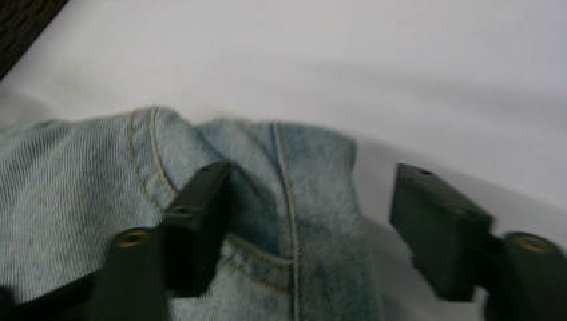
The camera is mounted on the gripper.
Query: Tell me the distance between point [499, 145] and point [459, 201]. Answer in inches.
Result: 3.2 inches
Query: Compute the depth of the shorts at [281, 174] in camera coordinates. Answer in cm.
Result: 10.4 centimetres
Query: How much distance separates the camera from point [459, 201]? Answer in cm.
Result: 7.2 centimetres
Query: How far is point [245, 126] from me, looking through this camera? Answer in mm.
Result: 136 millimetres
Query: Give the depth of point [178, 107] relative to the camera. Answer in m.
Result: 0.213 metres
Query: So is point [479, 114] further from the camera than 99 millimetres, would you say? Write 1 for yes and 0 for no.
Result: 1
